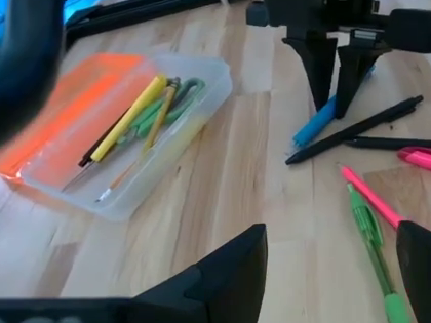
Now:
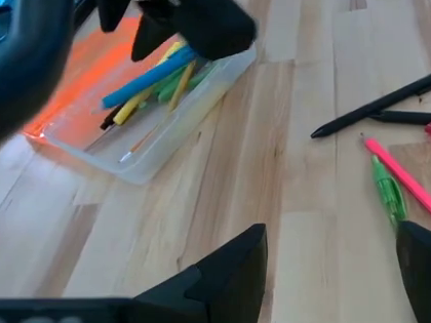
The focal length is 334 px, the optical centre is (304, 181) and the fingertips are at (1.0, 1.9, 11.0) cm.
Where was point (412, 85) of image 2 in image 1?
[383, 113]
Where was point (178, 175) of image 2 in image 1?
[157, 211]
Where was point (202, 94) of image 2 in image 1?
[181, 128]
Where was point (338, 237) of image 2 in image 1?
[318, 266]
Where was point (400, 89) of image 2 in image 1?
[372, 117]
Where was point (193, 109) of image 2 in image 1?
[172, 142]
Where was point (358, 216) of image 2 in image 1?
[336, 245]
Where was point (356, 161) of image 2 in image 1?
[333, 189]
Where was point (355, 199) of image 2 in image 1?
[333, 227]
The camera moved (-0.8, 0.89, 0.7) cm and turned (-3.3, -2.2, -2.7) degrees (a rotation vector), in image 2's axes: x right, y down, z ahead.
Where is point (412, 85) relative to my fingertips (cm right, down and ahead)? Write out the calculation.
Match in image 1: (383, 113)
Lens distortion: small
Corrected for the turn = (383, 113) rotated by (3.3, 2.2, 2.7) degrees = (401, 96)
Disparity in x = 401 - 412 = -11 px
Pixels from centre = 401 - 304 = 97 px
Depth = (focal length · move right - pixels from centre · move ahead) / disparity = (334 · (-0.8) - 97 · 0.7) / (-11) = (-267.2 - 67.9) / (-11) = -335.1 / (-11) = 30.5 cm
Right of the camera = (x - centre x) · depth / focal length = (412 - 304) · 30.5 / 334 = 9.9 cm
Down from the camera = (y - centre y) · depth / focal length = (85 - 181) · 30.5 / 334 = -8.8 cm
From the fingertips = (right, down, depth) - fingertips = (9.9, -8.8, 30.5) - (1.0, 1.9, 11.0) = (8.9, -10.7, 19.5) cm
Between the fingers? no
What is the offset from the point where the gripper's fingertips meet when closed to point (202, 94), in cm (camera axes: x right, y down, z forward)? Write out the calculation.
Match in image 1: (181, 128)
Lens distortion: small
Corrected for the turn = (181, 128) rotated by (3.3, 2.2, 2.7) degrees = (197, 103)
Disparity in y = 103 - 94 = 9 px, too small to triangulate
Depth by eye ≈ 32.6 cm
Right of the camera = (x - centre x) · depth / focal length = (202 - 304) · 32.6 / 334 = -10.0 cm
Down from the camera = (y - centre y) · depth / focal length = (94 - 181) · 32.6 / 334 = -8.5 cm
From the fingertips = (right, down, depth) - fingertips = (-10.0, -8.5, 32.6) - (1.0, 1.9, 11.0) = (-11.0, -10.4, 21.6) cm
Between the fingers? no
